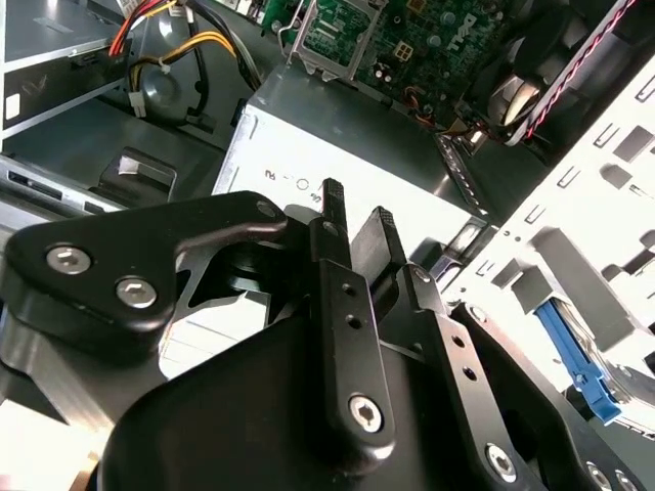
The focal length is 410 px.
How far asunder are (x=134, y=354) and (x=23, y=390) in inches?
0.85

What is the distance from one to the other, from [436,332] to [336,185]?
7.2 cm

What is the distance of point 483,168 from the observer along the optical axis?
0.894 ft

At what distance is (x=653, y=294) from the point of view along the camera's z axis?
1.362 feet

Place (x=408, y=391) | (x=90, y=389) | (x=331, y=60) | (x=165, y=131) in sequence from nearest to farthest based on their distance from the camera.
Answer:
(x=90, y=389)
(x=408, y=391)
(x=331, y=60)
(x=165, y=131)

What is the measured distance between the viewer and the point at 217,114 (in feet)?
1.113

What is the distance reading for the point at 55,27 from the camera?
244mm

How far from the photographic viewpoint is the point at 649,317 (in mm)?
453

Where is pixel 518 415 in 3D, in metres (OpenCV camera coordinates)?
(0.045, 0.041, 0.095)

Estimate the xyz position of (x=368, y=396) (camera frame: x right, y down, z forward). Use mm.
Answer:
(7, 25, 67)

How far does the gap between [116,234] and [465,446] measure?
7.4 centimetres

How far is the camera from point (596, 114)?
6.78 inches

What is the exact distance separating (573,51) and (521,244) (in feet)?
0.308

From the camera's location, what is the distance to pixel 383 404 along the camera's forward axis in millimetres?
67

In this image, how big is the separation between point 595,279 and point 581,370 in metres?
0.075

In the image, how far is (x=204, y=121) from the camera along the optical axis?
0.343 m

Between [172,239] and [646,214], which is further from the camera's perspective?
[646,214]

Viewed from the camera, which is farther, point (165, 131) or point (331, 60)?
point (165, 131)

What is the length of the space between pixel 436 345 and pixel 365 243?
0.212ft

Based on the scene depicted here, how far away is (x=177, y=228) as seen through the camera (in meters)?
0.088

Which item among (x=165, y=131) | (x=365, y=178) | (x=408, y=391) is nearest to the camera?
(x=408, y=391)

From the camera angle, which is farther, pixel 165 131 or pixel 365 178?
pixel 165 131

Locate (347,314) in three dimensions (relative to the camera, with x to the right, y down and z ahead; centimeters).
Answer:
(0.4, 1.5, 8.4)
